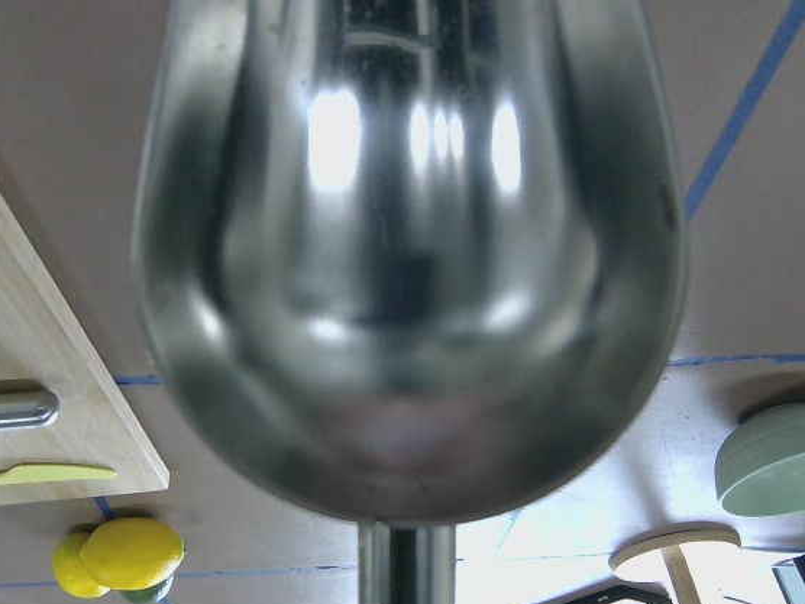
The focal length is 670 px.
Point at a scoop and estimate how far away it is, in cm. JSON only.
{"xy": [410, 254], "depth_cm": 8.7}
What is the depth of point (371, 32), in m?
0.09
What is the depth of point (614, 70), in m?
0.10
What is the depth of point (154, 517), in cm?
63.9
